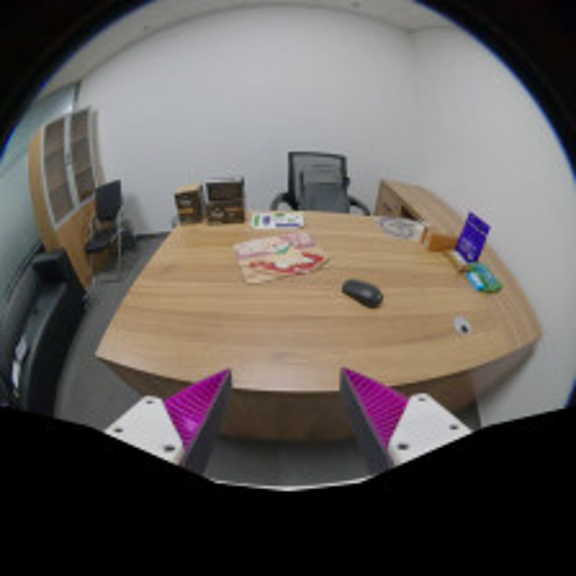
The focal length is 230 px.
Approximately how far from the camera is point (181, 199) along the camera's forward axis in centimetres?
75.0

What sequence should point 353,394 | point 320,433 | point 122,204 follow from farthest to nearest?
point 122,204 → point 320,433 → point 353,394

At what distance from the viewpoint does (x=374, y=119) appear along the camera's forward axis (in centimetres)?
141.4

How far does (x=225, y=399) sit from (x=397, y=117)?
7.300ft

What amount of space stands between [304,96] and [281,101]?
19.6cm

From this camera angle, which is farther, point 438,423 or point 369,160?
point 369,160

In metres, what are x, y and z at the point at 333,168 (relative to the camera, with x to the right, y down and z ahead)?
(0.302, -0.802, 1.355)

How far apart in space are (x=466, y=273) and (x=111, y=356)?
1134mm

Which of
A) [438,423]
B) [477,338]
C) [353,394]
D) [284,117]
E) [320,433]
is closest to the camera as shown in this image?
[438,423]

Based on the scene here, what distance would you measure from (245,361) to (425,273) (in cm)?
59.9

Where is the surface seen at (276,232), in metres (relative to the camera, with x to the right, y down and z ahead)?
(-0.042, -0.191, 0.776)

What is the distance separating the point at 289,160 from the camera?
4.607 ft

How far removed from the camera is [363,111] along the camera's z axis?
1376 mm

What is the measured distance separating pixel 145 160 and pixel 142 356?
2145 mm

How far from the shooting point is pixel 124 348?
0.405 metres

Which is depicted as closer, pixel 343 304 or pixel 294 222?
pixel 343 304

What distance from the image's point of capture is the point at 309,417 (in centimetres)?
51.9

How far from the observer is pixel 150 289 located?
55.2 cm

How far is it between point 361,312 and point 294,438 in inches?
25.95

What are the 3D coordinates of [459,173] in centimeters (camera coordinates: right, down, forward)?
(117.5, -78.0, 104.0)

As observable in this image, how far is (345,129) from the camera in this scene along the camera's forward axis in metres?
1.515

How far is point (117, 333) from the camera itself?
0.433 m

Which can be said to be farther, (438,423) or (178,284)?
(178,284)
